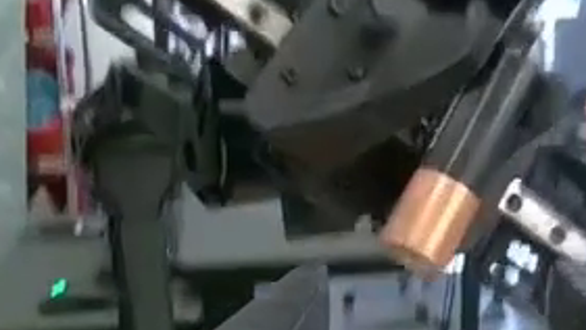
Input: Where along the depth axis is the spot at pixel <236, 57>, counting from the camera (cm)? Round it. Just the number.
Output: 21
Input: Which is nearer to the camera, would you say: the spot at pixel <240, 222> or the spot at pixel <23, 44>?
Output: spot at pixel <240, 222>
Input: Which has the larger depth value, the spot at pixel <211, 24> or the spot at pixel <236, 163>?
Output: spot at pixel <236, 163>
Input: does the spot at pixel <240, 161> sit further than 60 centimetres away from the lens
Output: no
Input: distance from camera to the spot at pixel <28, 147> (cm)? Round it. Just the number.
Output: 211
